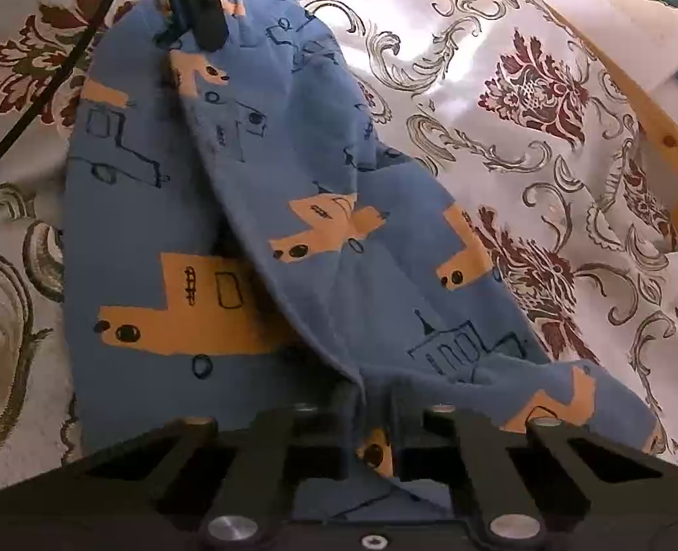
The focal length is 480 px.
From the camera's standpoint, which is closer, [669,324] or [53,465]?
[53,465]

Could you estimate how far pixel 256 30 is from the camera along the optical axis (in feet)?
0.872

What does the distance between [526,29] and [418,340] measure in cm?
49.2

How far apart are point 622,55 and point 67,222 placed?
857 mm

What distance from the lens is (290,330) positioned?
0.564 ft

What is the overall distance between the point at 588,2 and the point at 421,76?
54.2 centimetres

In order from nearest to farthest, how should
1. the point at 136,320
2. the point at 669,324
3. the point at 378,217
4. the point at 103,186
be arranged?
the point at 136,320
the point at 103,186
the point at 378,217
the point at 669,324

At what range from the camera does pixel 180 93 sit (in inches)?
8.17

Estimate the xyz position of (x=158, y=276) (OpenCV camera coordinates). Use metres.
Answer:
(-0.063, 0.000, 0.160)

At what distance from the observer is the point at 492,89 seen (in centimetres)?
48.2

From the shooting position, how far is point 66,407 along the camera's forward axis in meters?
0.120

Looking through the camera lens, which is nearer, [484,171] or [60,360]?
[60,360]

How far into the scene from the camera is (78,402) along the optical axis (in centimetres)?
12.1

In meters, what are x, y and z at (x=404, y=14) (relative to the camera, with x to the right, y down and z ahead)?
(0.059, -0.249, 0.412)

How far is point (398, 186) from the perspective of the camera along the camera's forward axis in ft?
0.840

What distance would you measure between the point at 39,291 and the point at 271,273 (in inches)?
3.26

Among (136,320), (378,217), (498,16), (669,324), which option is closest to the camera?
(136,320)

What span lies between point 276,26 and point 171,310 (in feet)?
0.697

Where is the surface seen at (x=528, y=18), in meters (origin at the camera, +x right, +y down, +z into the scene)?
(0.236, -0.328, 0.520)

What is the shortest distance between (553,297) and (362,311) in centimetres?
24.7

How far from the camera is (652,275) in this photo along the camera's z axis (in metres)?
0.425

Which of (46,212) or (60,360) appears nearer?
(60,360)

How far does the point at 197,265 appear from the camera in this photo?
0.174 metres
